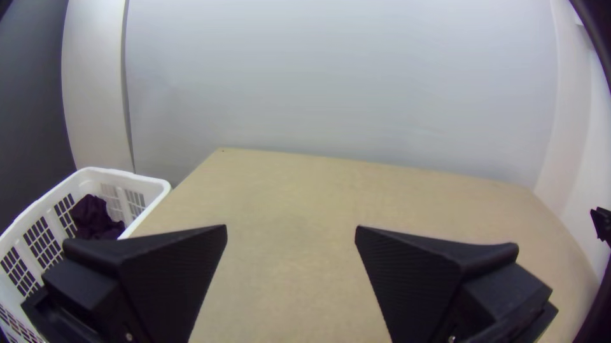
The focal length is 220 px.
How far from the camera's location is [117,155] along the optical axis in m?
0.691

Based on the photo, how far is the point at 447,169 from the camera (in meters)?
0.592

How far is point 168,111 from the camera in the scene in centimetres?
58.5

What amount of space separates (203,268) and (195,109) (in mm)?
600

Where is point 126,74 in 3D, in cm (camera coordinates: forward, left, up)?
(53.2, 55.2, 34.3)

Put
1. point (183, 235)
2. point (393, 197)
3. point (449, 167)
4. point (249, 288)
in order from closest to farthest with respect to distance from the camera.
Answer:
point (183, 235)
point (249, 288)
point (393, 197)
point (449, 167)

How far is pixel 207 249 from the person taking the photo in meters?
0.083

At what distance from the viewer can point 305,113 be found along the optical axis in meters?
0.567

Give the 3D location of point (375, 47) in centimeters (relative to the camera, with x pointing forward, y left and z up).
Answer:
(46.7, -22.1, 33.0)

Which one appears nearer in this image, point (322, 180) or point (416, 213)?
point (416, 213)

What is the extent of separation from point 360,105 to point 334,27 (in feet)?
0.719

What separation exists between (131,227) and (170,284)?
327mm

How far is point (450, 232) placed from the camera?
1.038 feet

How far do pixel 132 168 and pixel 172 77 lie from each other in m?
0.414

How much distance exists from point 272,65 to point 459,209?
57.6cm

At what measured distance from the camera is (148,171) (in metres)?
0.690

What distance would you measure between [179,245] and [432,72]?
67.4cm

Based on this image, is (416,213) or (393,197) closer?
(416,213)

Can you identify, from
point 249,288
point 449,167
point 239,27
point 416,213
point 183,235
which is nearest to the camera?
point 183,235

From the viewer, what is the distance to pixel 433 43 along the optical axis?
0.429m

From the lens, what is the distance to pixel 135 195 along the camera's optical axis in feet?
1.462

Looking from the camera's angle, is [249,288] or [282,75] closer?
[249,288]

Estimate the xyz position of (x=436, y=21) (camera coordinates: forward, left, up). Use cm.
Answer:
(39.4, -40.8, 43.0)
